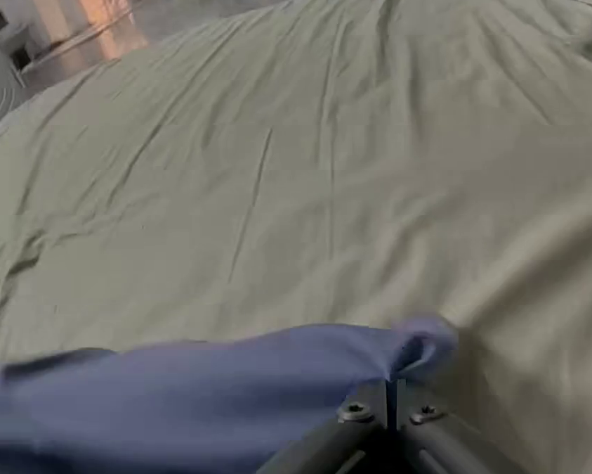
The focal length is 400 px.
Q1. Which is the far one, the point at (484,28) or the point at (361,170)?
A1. point at (484,28)

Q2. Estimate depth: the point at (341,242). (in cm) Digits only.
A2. 30.6

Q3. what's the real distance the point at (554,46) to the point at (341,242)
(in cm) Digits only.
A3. 40.5

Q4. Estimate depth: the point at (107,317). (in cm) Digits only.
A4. 33.6

